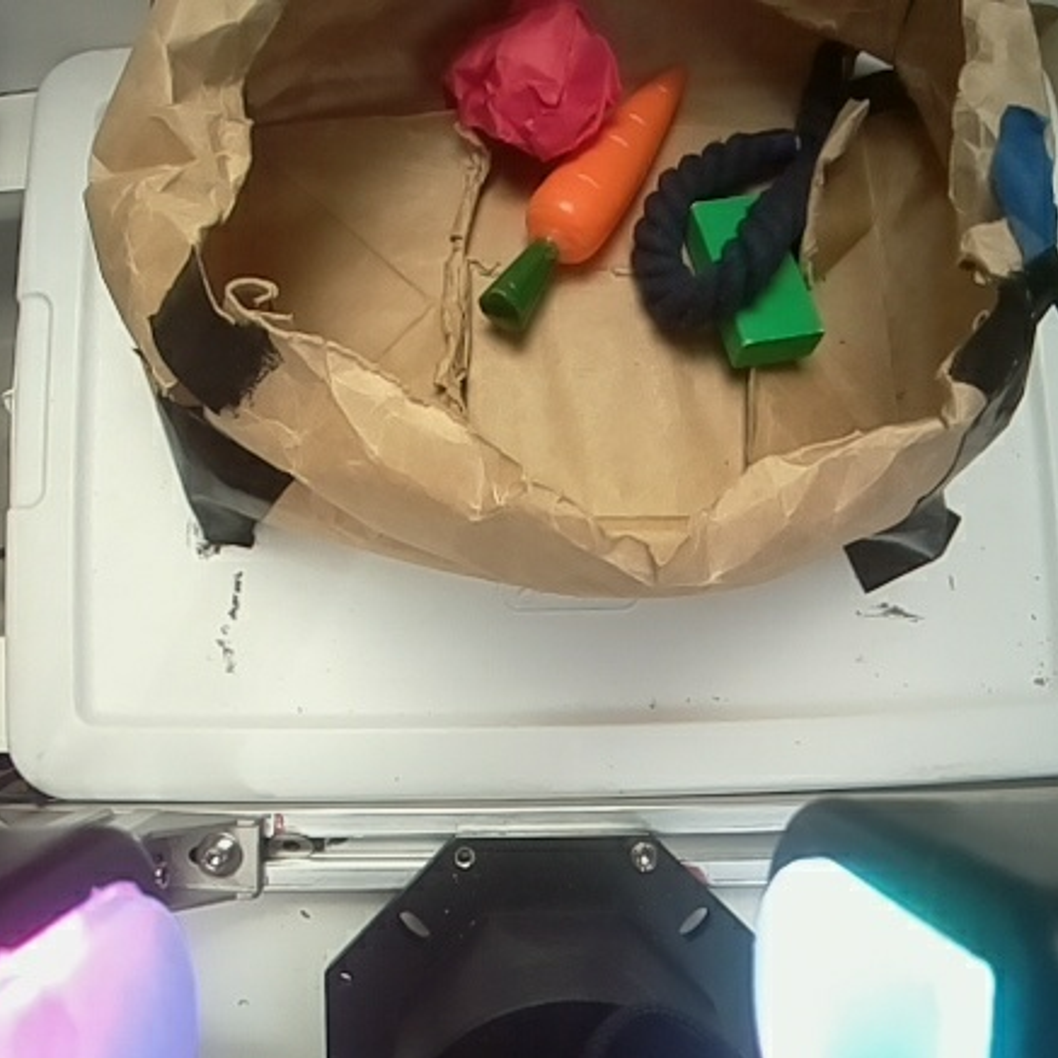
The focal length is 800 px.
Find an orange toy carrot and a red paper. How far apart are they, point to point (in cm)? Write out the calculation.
Orange toy carrot: pixel (575, 207), depth ≈ 27.1 cm
Red paper: pixel (538, 83), depth ≈ 25.4 cm
Difference in the image plane ≈ 3.7 cm
Depth difference = 27.1 − 25.4 = 1.7 cm
Total distance = √(difference in the image plane² + depth difference²) = √(3.7² + 1.7²) = 4.1 cm
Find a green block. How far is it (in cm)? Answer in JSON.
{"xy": [775, 328], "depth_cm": 26.3}
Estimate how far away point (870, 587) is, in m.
0.297
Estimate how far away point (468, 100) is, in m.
0.273
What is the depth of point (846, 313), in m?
0.286
